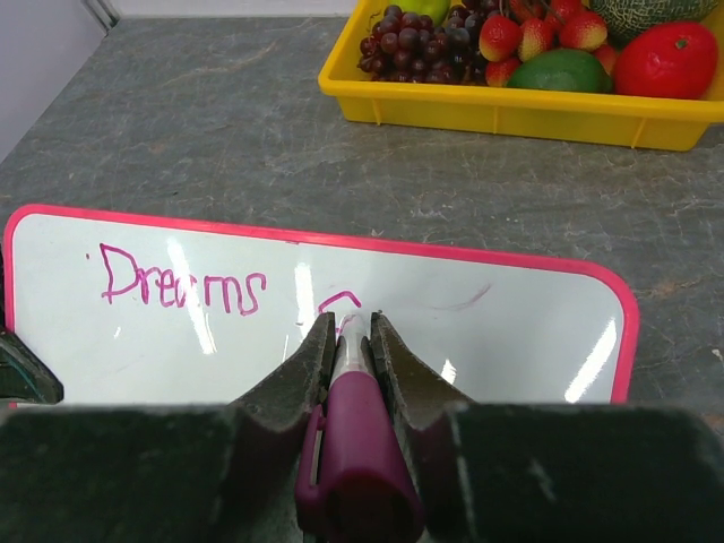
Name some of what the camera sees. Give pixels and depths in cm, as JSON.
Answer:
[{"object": "magenta marker", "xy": [353, 430], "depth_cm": 7.6}]

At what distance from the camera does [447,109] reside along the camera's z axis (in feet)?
1.437

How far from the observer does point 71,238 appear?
256 mm

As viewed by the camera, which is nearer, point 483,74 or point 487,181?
point 487,181

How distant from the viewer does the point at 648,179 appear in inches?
15.48

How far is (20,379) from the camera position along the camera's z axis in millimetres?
268

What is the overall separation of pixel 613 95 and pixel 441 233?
18.3 cm

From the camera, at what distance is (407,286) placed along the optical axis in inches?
8.17

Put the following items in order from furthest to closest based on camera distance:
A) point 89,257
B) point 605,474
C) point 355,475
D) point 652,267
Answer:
1. point 652,267
2. point 89,257
3. point 355,475
4. point 605,474

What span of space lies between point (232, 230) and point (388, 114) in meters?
0.301

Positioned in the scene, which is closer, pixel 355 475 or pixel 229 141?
pixel 355 475

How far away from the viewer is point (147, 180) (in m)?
0.544

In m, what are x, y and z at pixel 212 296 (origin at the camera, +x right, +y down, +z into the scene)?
(-0.079, 0.013, 0.236)

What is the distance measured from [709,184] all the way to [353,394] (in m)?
0.430

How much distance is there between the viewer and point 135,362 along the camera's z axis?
0.251m

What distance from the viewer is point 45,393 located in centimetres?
26.8

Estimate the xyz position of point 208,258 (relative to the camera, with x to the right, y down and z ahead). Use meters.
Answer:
(-0.080, -0.007, 0.234)

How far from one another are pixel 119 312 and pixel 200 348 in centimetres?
5.6
